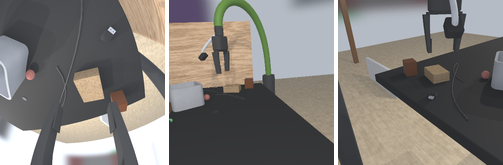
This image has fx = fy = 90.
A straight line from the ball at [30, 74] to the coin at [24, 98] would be 15.7 centimetres long.
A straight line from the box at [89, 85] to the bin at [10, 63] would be 16.4 centimetres long.
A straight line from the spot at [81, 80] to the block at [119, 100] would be 11.9 centimetres long.
